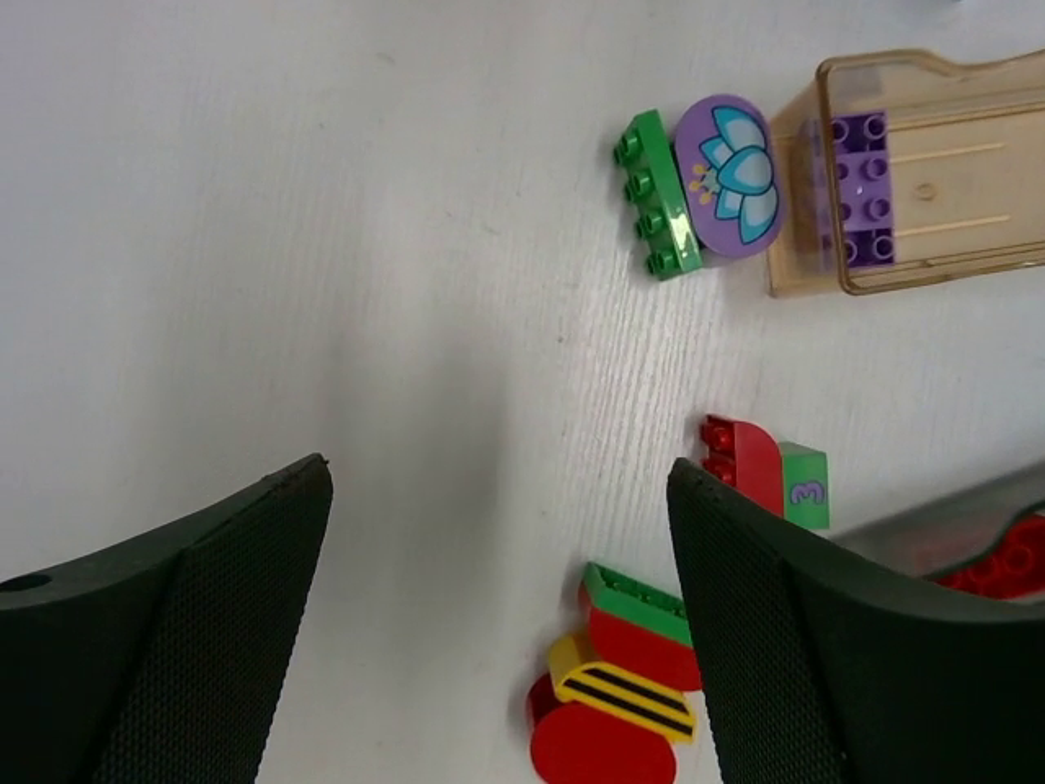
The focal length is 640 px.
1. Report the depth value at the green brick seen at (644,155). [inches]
9.7 inches
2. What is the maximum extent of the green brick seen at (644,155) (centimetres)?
6.1 centimetres
